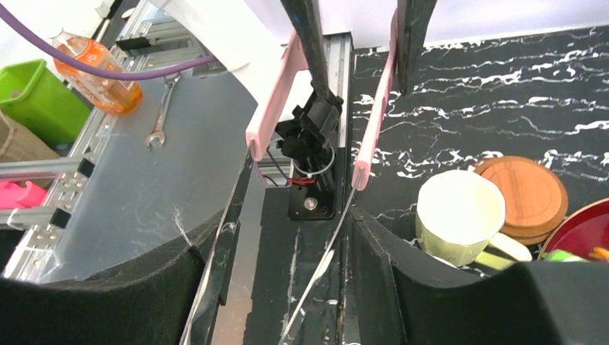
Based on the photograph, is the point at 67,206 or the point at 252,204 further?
the point at 67,206

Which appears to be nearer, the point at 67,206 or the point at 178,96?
the point at 67,206

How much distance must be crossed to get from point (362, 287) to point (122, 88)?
2.392 feet

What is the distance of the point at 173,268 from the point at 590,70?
0.661m

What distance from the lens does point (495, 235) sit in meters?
0.319

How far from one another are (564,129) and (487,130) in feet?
0.326

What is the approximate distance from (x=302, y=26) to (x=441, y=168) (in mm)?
391

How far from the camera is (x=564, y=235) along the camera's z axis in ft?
1.286

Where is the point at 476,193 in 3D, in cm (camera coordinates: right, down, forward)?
(17.4, 2.2, 33.6)

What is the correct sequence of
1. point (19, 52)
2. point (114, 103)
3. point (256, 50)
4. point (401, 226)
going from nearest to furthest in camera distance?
point (256, 50) → point (401, 226) → point (114, 103) → point (19, 52)

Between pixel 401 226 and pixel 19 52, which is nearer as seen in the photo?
pixel 401 226

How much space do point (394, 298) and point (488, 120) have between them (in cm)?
51.3

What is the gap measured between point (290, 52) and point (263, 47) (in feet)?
0.672

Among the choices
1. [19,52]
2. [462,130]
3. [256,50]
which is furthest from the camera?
[19,52]

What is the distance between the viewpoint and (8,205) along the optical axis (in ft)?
2.123

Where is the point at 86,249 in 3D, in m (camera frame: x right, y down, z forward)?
(-0.368, 0.129, 0.567)

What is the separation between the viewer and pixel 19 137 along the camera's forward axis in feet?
5.499

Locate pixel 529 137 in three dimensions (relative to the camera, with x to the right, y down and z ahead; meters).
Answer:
(0.322, -0.050, 0.475)

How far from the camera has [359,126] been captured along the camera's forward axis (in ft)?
1.835

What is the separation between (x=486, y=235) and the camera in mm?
313

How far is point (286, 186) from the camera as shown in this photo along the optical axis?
0.531 metres

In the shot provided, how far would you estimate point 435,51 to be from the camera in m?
0.607

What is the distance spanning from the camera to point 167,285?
0.246 ft
